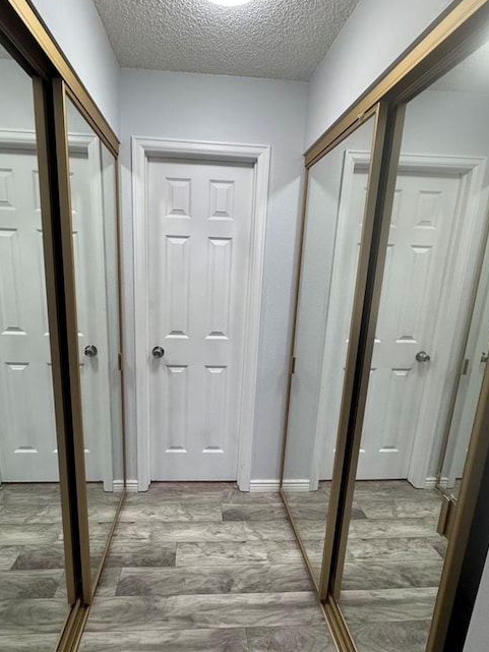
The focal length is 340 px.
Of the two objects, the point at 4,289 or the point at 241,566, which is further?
the point at 241,566

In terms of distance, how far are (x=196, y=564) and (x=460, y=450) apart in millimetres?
1431

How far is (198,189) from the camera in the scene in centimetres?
199

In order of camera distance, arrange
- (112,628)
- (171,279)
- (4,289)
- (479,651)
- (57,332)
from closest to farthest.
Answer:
(479,651) < (4,289) < (57,332) < (112,628) < (171,279)

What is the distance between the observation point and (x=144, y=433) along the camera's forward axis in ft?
6.96

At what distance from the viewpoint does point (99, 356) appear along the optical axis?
1.63 m

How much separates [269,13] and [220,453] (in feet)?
7.63

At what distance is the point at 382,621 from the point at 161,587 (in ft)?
3.16

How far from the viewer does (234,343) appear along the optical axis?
219 centimetres

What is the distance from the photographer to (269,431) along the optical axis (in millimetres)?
2244

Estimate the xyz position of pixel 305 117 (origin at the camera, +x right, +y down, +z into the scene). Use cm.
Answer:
(33, -115, 196)

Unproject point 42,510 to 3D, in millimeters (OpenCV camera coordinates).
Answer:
(-727, 661, 1125)

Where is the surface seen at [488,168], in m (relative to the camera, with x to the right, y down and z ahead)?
(0.60, -0.39, 0.91)

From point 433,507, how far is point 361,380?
1.50 feet

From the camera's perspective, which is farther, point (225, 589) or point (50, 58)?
point (225, 589)

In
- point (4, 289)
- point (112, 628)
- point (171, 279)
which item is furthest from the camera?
point (171, 279)

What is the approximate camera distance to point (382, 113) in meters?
1.23

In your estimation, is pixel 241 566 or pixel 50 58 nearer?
pixel 50 58

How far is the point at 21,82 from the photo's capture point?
95cm

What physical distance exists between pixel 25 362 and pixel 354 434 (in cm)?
123

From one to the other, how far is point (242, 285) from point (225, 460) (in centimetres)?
121

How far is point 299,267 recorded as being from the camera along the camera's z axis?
6.75ft

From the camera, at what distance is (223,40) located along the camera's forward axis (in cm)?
156
